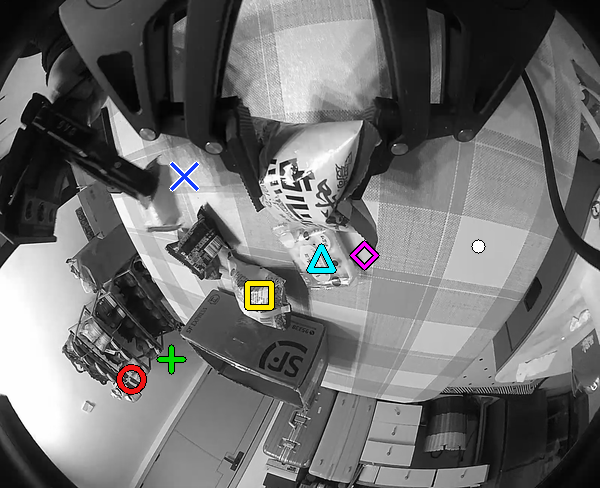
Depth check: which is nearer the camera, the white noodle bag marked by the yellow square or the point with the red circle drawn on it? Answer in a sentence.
Between the white noodle bag marked by the yellow square and the point with the red circle drawn on it, the one closer to the camera is the white noodle bag marked by the yellow square.
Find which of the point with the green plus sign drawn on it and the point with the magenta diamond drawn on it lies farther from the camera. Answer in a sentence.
When the point with the green plus sign drawn on it and the point with the magenta diamond drawn on it are compared by camera distance, the farther is the point with the green plus sign drawn on it.
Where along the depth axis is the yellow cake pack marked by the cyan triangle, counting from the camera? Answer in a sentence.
The distance between the lens and the yellow cake pack marked by the cyan triangle is 242 mm.
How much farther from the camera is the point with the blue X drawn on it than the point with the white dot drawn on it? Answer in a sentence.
The depth of the point with the blue X drawn on it exceeds that of the point with the white dot drawn on it by 80 mm.
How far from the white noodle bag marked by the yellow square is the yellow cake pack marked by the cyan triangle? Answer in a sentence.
Going straight from the yellow cake pack marked by the cyan triangle to the white noodle bag marked by the yellow square covers 92 mm.
